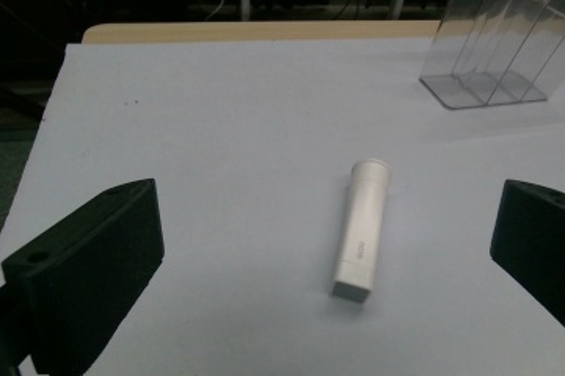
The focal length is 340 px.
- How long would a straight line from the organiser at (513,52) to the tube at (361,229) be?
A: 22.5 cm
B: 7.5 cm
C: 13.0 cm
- A: 22.5 cm
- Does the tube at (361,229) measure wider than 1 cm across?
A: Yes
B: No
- A: Yes
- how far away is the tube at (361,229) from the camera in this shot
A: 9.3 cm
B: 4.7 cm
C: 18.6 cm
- C: 18.6 cm
